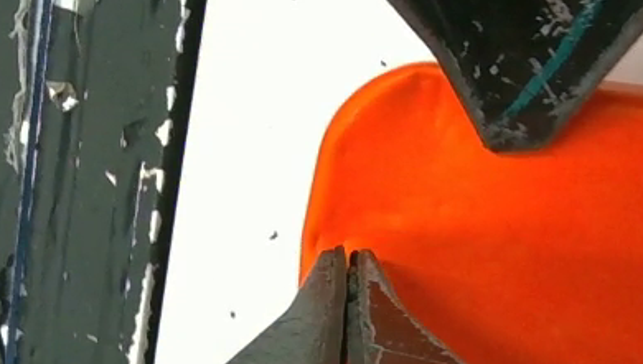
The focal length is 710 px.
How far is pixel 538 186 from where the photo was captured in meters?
0.142

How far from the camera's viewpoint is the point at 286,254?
237mm

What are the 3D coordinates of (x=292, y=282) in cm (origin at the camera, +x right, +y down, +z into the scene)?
(-0.9, 3.3, 23.7)

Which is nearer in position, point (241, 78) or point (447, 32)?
point (447, 32)

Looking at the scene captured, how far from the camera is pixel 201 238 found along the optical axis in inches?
9.88

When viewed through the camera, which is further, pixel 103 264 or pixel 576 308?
pixel 103 264

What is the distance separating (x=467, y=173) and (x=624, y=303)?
41 mm

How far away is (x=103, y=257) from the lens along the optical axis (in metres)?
0.268

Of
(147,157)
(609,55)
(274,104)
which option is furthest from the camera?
(147,157)

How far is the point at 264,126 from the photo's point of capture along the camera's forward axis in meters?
0.237

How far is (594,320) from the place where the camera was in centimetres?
14.3

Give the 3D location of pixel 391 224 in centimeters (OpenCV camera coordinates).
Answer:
(1.5, 0.9, 15.1)

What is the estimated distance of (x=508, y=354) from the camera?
0.484 ft

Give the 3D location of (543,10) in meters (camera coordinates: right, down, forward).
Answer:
(0.034, -0.026, 0.108)

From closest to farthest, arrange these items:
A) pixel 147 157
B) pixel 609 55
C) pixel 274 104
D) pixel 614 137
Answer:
1. pixel 609 55
2. pixel 614 137
3. pixel 274 104
4. pixel 147 157

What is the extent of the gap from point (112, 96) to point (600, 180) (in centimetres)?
18.2

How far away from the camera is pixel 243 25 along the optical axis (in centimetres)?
23.8

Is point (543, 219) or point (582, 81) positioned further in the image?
point (543, 219)

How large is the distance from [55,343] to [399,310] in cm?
21.1

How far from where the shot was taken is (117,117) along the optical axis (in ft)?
0.856

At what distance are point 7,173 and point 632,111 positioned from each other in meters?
0.232

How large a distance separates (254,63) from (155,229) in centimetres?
7.1

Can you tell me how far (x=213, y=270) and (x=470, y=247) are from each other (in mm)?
124
